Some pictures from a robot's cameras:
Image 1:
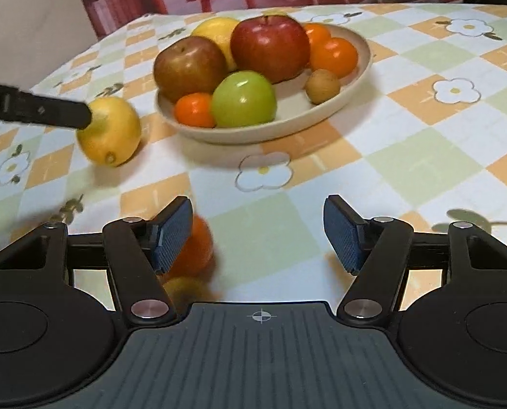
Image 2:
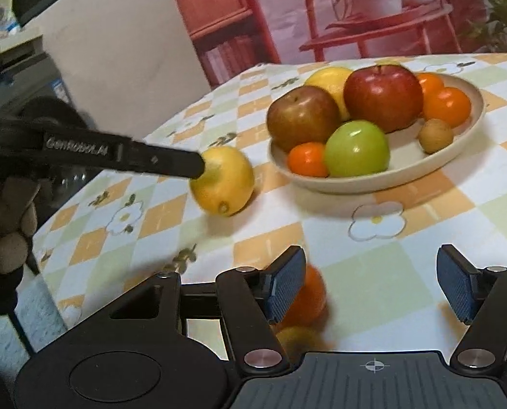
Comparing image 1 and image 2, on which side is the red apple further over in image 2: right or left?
Right.
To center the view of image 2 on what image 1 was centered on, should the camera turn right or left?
Right.
